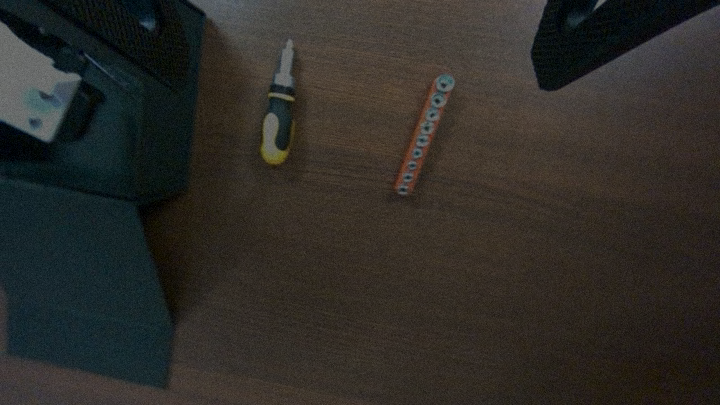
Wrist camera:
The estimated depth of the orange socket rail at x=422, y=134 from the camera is 0.351 metres.
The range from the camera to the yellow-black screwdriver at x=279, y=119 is 0.345 metres.
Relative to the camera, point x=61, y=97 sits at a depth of 0.238 metres.
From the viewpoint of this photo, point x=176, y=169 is 0.366 metres away.
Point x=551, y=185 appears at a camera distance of 0.366 metres.
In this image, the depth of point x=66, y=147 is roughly 0.391 metres.
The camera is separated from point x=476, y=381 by 0.408 metres.
